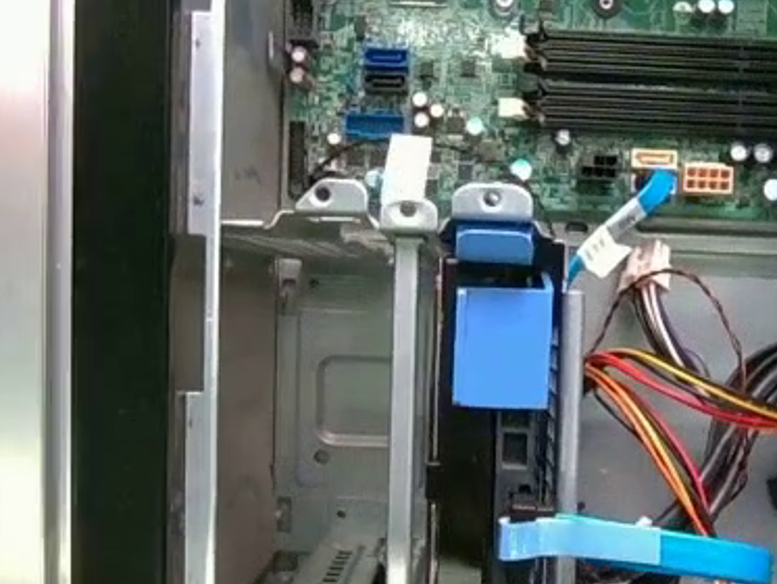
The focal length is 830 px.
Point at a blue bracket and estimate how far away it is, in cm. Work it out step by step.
Pixel: (642, 547)
Opposite edges: (498, 533), (771, 561)
Size in the image = sqrt((771 - 498)^2 + (561 - 533)^2) = 274 px
Actual size ≈ 6.1 cm
Depth = focal length * actual size / size in the image = 830 * 6.1 / 274 = 18.5 cm
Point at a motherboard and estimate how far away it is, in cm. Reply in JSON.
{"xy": [573, 9], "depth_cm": 31.4}
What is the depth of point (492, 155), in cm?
31.4
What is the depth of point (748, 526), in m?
0.343
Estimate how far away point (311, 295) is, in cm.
33.1
